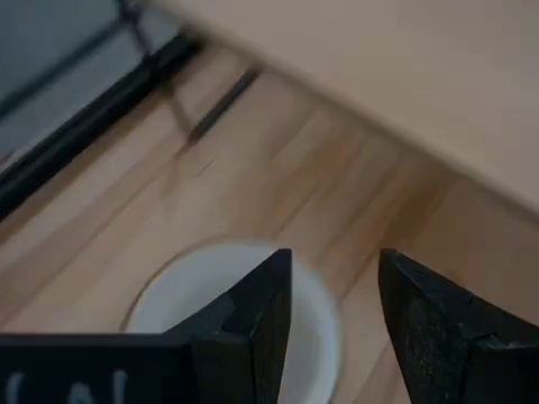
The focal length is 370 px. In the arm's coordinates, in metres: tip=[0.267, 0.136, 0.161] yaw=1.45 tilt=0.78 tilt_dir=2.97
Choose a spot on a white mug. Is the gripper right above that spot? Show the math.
White mug: pixel (299, 326)
Spot straight below the gripper: (312, 328)
Offset right in the picture ≈ -0.010 m
Offset up in the picture ≈ 0.002 m
Picture right, in the arm's axes = (cos(yaw), sin(yaw)) = (cos(1.45), sin(1.45)) = (0.121, 0.993)
Picture up, in the arm's axes = (-sin(yaw), cos(yaw)) = (-0.993, 0.121)
Move = offset right × picture right + offset up × picture up = -0.010 × (0.121, 0.993) + 0.002 × (-0.993, 0.121) = (-0.003, -0.010) m
Target = tip + move = (0.267, 0.136) + (-0.003, -0.010) = (0.264, 0.126) m
Length of the move = √((-0.003)² + (-0.010)²) = 0.010 m
Lined up (within 0.02 m)? 0.010 < 0.02, so yes
